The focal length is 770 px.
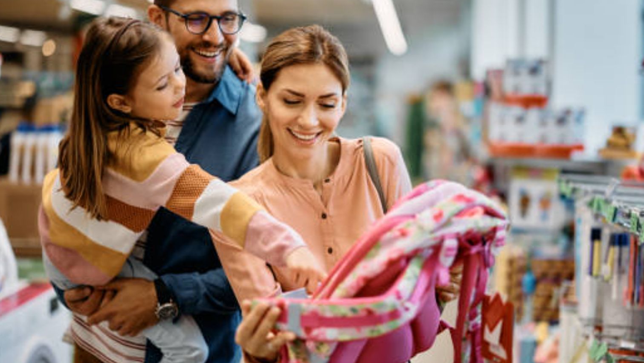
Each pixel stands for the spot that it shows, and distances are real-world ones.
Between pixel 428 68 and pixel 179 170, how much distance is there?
2147cm

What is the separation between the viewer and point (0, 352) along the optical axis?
2881 millimetres

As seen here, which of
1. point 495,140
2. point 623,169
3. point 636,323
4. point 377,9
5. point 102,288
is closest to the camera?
point 102,288

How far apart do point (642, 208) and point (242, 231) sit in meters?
1.13

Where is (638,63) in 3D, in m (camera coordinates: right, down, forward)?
(2.40, -0.89, 5.76)

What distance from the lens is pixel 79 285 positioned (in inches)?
79.6

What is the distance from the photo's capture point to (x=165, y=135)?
207 centimetres

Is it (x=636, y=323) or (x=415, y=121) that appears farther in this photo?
(x=415, y=121)

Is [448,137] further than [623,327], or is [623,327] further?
[448,137]

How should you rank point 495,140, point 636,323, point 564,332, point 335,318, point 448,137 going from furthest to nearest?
point 448,137, point 495,140, point 564,332, point 636,323, point 335,318

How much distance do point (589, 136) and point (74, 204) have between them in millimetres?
4664

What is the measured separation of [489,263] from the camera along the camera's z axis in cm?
152

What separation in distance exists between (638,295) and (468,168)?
230 inches

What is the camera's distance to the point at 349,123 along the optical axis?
51.2 ft

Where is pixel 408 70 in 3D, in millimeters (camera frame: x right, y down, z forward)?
(2647, -3388, 23299)

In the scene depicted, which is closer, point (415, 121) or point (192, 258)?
point (192, 258)

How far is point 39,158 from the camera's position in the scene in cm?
532

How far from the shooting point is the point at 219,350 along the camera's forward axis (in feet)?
7.21

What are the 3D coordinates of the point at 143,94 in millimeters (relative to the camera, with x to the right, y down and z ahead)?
(-428, -208, 1844)

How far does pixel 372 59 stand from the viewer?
2377 centimetres

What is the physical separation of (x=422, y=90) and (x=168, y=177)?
19.3m

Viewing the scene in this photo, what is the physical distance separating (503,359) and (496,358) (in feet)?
0.10

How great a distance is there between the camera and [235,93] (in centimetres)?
223
